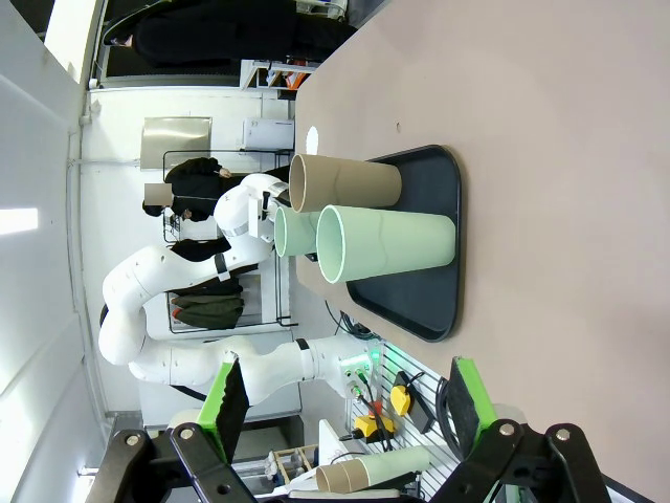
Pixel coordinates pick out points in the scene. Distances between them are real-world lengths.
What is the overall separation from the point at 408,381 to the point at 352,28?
2383 mm

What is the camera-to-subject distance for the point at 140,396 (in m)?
3.847

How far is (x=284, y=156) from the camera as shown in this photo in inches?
169.36

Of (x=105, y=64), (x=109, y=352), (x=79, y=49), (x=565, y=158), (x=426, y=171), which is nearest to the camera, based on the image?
(x=565, y=158)

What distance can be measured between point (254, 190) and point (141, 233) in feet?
11.778

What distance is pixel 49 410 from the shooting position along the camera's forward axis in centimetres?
229.3

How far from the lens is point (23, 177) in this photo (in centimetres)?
211.7

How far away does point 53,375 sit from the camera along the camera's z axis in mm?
2514

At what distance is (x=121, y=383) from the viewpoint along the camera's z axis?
3821 mm

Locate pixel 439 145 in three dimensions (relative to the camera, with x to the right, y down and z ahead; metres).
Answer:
(0.135, -0.157, 0.479)

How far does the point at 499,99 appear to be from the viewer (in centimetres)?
36.6

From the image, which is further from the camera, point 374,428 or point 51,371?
point 51,371

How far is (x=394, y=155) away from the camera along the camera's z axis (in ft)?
1.802

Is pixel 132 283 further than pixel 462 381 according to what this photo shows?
Yes

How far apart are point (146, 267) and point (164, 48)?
1761 mm

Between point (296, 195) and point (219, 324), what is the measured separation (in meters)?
3.795

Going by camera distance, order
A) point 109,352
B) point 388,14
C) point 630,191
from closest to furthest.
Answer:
point 630,191 < point 388,14 < point 109,352

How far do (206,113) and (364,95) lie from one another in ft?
12.540

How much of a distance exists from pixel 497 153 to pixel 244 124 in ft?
13.389

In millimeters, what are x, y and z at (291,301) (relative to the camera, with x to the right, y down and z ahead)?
(-553, 451, 4493)

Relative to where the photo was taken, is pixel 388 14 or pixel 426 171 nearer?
pixel 426 171

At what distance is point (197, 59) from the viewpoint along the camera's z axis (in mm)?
2075

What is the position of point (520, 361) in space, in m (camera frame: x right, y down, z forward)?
(0.193, 0.103, 0.361)
